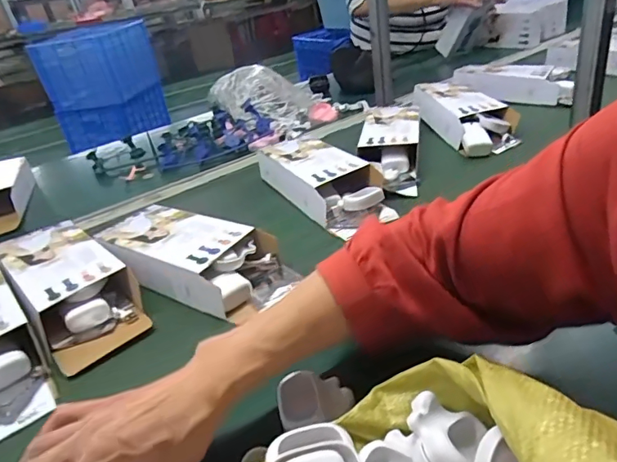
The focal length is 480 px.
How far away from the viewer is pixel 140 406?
331 millimetres

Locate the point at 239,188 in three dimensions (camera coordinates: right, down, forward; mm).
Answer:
(-115, -70, 804)

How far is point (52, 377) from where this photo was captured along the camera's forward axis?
48.0cm

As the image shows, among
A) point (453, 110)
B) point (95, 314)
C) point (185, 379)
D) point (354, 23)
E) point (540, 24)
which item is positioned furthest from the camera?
point (354, 23)

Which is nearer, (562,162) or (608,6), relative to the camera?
(562,162)

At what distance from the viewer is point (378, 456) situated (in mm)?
332

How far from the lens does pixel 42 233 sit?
0.649 m

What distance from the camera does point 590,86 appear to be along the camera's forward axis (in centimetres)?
65.2

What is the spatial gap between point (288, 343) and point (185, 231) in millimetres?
288

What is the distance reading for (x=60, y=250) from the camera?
1.982 feet

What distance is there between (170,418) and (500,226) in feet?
0.835

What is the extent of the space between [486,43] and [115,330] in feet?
4.246

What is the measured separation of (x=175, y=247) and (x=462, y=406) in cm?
36.5

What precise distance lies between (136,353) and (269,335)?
0.212m

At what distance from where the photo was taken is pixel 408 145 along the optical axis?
73.6 cm

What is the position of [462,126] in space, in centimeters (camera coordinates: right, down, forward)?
(26.6, -17.9, 80.6)

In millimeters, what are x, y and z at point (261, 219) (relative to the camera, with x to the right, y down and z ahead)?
(-68, -16, 711)

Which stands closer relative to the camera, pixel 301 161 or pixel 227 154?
pixel 301 161

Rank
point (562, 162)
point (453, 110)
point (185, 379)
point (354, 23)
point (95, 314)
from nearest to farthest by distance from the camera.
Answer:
point (562, 162) → point (185, 379) → point (95, 314) → point (453, 110) → point (354, 23)

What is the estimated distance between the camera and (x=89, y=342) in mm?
524

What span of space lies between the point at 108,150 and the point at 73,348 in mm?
568

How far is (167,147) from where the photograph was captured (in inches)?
38.06

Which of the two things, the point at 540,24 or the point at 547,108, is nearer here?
the point at 547,108
